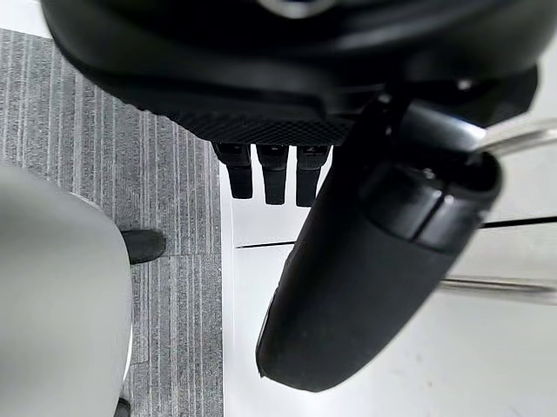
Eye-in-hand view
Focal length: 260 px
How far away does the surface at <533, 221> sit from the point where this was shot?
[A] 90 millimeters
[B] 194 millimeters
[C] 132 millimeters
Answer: [C]
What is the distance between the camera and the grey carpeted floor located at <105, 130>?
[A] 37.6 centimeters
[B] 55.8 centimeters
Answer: [B]
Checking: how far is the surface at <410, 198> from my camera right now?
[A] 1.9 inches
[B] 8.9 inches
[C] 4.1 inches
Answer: [A]
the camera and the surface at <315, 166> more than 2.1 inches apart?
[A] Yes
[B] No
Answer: [A]
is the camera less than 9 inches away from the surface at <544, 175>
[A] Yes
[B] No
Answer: [A]
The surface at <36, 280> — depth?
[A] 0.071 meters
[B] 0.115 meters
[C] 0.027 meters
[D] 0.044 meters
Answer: [B]
